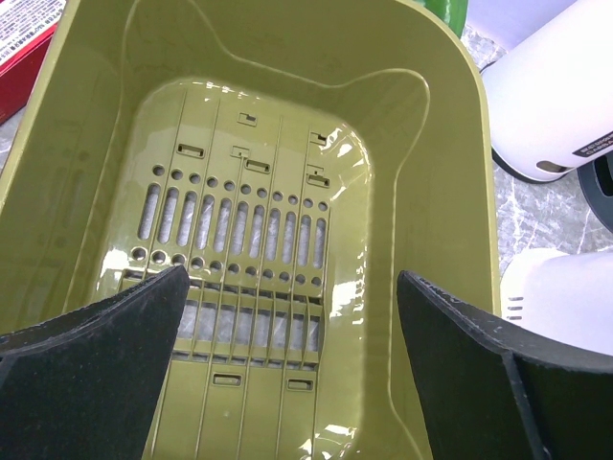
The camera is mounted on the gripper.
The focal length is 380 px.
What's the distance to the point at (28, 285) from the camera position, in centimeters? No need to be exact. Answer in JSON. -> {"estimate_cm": 20}
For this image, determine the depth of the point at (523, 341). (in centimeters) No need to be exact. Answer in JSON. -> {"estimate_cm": 8}
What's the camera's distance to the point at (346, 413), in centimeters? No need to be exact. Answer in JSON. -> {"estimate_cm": 33}
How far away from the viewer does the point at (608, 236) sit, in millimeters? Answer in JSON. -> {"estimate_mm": 549}
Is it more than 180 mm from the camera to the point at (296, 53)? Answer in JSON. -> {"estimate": true}
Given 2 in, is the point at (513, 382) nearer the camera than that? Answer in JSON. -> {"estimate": false}
